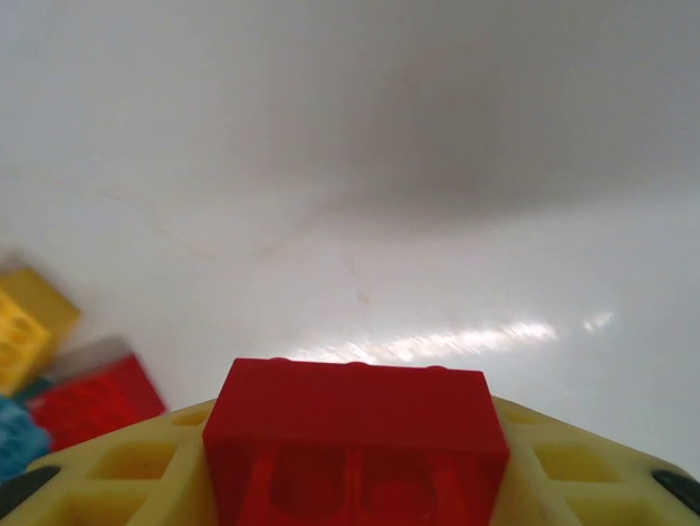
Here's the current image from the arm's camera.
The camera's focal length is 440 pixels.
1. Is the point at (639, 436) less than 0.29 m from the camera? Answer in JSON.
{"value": true}
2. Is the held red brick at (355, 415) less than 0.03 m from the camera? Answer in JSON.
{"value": false}
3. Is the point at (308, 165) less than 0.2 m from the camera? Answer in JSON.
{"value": true}
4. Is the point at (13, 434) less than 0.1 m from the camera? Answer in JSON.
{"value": false}
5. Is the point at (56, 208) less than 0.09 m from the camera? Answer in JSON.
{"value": false}
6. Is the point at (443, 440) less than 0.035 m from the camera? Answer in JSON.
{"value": false}
